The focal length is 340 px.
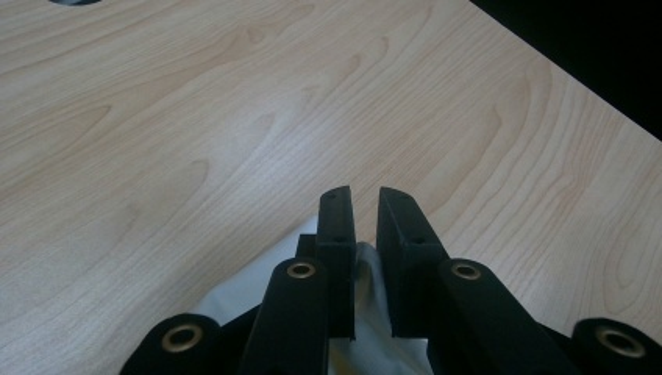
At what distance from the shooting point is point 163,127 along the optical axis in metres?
0.192

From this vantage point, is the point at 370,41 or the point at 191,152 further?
the point at 370,41

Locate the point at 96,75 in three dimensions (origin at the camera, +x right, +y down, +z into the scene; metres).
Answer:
(-0.139, -0.066, 0.199)

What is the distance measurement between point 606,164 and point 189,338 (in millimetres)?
296

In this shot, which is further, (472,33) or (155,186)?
(472,33)

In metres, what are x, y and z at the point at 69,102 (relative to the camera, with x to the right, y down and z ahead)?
(-0.147, -0.048, 0.188)

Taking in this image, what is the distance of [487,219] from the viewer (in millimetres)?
206

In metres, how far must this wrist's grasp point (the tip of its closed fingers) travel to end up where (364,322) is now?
0.042

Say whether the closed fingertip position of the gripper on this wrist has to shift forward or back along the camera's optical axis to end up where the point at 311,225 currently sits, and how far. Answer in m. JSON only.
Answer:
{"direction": "forward", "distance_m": 0.066}

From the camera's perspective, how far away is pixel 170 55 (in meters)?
0.215

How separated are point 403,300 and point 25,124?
0.215m

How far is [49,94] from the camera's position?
188 mm

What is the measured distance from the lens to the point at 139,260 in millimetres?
160

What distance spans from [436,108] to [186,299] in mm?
194

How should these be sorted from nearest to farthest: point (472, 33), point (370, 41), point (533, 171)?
point (533, 171) → point (370, 41) → point (472, 33)

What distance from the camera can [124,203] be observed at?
0.170 metres

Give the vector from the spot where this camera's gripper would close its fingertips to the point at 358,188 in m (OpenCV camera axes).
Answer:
(0.006, -0.007, 0.085)

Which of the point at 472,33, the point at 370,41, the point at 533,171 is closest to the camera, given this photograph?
the point at 533,171

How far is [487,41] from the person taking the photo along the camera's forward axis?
11.07 inches

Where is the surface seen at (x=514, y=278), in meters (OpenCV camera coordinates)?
(0.104, 0.052, 0.192)

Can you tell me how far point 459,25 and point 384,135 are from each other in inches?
5.55

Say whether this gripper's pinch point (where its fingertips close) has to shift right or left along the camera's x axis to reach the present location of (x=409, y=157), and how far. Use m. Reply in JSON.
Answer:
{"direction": "right", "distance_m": 0.040}

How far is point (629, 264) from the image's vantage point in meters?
0.211

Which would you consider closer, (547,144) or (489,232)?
(489,232)

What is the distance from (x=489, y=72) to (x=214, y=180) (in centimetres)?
22.1

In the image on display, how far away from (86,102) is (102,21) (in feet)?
0.215

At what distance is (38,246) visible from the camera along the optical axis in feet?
0.507
